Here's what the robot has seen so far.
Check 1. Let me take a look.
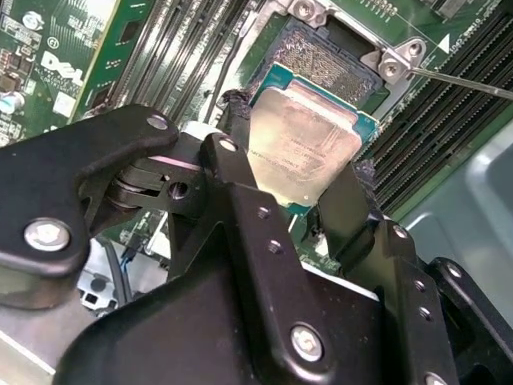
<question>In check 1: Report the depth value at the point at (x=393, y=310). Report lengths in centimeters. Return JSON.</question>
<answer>{"value_cm": 8.5}</answer>
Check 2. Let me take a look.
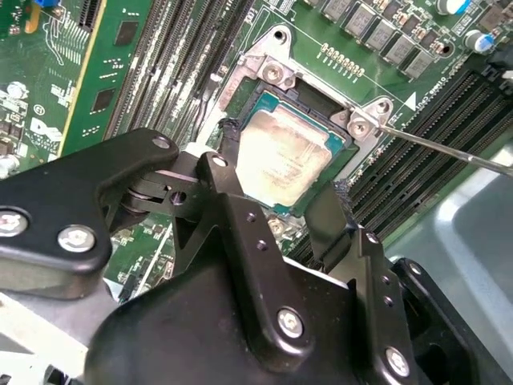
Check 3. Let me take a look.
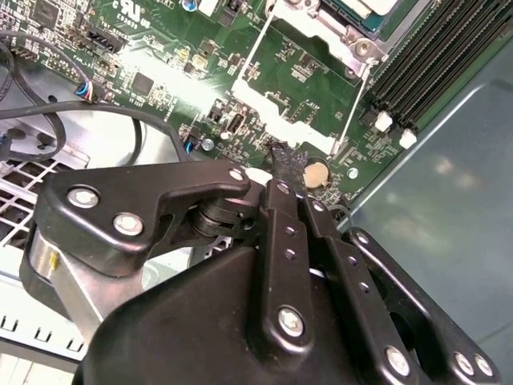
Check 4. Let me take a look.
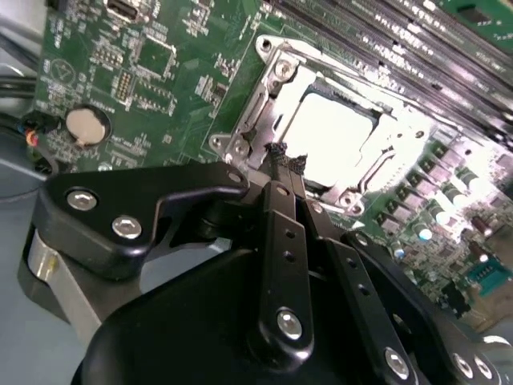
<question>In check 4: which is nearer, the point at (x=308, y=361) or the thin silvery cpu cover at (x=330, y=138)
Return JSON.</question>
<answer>{"value": "point at (x=308, y=361)"}</answer>
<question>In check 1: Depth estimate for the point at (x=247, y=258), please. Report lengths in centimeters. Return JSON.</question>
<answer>{"value_cm": 7.3}</answer>
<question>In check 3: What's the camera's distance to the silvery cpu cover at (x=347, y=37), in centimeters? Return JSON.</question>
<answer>{"value_cm": 17.1}</answer>
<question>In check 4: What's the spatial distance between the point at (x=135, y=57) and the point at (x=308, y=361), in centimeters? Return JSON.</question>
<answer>{"value_cm": 15.1}</answer>
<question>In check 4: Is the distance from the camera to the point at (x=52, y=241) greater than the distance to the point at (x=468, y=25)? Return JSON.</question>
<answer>{"value": false}</answer>
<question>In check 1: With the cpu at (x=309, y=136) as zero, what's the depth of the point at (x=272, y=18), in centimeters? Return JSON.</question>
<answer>{"value_cm": 2.3}</answer>
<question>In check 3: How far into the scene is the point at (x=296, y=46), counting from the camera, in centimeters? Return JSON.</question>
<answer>{"value_cm": 17.8}</answer>
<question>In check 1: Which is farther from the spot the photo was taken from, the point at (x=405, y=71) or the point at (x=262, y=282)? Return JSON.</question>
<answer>{"value": "point at (x=405, y=71)"}</answer>
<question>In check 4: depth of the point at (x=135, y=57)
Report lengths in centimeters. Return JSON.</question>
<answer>{"value_cm": 15.4}</answer>
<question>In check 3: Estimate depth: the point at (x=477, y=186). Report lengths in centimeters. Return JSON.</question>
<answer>{"value_cm": 15.3}</answer>
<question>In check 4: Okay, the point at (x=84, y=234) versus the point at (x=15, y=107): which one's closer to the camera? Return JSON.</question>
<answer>{"value": "point at (x=84, y=234)"}</answer>
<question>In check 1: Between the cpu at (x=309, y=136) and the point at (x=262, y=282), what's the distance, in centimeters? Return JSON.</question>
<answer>{"value_cm": 8.5}</answer>
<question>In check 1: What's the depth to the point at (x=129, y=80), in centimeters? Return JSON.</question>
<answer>{"value_cm": 18.3}</answer>
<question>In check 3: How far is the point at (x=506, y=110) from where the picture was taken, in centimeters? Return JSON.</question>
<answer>{"value_cm": 15.9}</answer>
